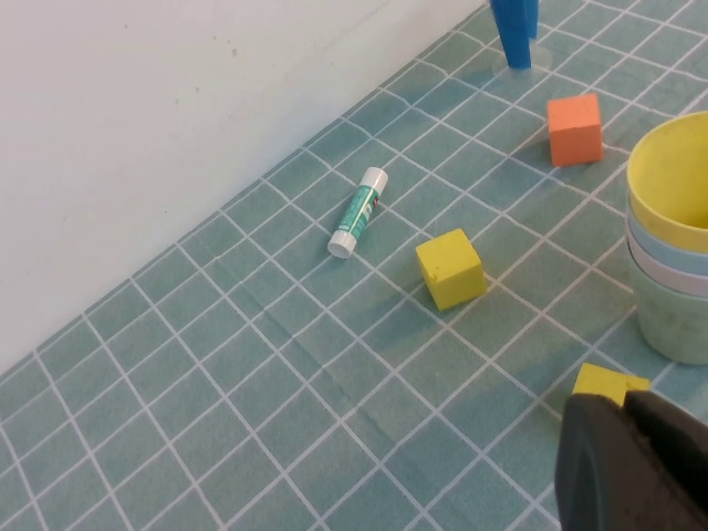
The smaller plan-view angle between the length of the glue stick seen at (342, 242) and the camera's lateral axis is 65°.
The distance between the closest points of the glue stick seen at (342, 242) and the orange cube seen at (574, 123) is 127 mm.
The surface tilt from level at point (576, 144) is 90°.
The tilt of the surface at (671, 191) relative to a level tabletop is 79°.
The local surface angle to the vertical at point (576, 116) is 87°.
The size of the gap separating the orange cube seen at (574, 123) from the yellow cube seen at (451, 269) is 110 mm.
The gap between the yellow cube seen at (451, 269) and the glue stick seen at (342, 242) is 70 mm.
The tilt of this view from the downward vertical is 43°.
